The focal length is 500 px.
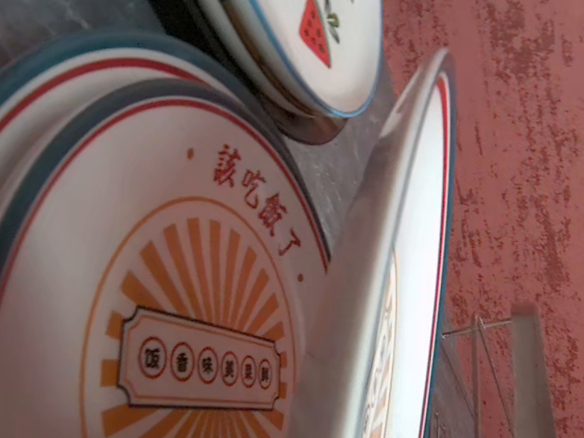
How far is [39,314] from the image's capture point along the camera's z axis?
0.11 meters

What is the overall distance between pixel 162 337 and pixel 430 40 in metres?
0.45

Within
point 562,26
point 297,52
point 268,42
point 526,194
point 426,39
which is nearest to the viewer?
point 268,42

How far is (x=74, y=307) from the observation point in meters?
0.12

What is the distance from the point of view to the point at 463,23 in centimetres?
49.8

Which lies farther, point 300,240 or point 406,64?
point 406,64

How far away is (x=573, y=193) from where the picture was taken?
54.2 centimetres

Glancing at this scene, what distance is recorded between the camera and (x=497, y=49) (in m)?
0.50

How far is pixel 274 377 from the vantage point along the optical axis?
0.20 m

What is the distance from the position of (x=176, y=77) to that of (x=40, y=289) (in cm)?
8.0

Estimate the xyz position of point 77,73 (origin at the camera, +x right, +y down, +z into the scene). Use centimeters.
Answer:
(-5.4, -3.3, 13.0)

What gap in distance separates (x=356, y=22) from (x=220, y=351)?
0.22 metres

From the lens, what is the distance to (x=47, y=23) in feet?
0.52

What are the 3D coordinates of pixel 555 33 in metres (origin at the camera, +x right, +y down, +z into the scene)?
(0.232, -0.149, 0.477)

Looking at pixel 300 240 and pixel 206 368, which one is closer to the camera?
pixel 206 368

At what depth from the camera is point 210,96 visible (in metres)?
0.17

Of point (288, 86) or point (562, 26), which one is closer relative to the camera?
point (288, 86)

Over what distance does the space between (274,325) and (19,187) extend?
12.6cm

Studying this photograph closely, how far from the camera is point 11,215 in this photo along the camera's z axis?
0.330 feet

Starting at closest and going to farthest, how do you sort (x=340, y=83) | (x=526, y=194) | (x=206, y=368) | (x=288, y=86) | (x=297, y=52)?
(x=206, y=368)
(x=288, y=86)
(x=297, y=52)
(x=340, y=83)
(x=526, y=194)

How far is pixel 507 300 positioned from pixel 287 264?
505 millimetres

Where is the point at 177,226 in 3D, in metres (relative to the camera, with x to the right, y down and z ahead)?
(-0.037, 0.003, 0.161)

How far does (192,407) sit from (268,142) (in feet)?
0.33
